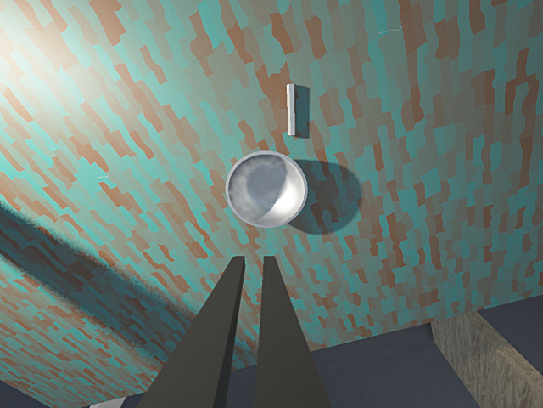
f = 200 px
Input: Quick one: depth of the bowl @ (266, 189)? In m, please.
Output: 0.226
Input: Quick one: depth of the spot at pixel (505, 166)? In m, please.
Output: 0.217
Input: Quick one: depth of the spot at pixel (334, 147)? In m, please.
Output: 0.211
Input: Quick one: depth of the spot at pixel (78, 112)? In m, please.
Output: 0.199
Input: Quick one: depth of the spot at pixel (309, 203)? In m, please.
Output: 0.238
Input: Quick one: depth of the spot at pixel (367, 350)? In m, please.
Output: 1.745
